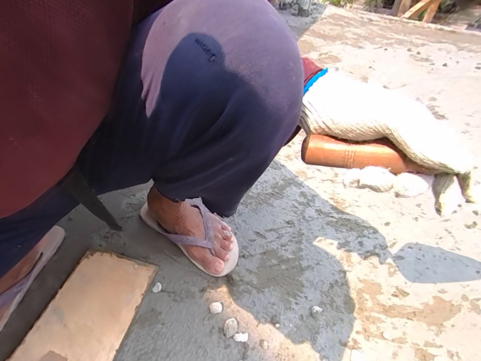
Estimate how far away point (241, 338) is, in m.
0.394
